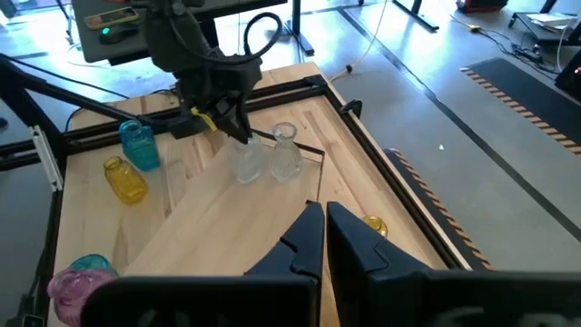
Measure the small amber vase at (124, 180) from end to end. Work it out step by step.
True span ≈ 11.3 cm
Endpoints: (109, 159), (139, 200)
Apparent span = sqrt((139 - 109)^2 + (200 - 159)^2) = 51 px
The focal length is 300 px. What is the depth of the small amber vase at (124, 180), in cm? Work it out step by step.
Depth = focal length * true span / apparent span = 300 * 11.3 / 51 = 66.5 cm
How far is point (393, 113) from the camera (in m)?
2.176
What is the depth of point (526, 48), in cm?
273.4
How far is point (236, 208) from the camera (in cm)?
49.7
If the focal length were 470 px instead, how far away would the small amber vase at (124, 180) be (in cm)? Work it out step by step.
Depth = focal length * true span / apparent span = 470 * 11.3 / 51 = 104.1 cm
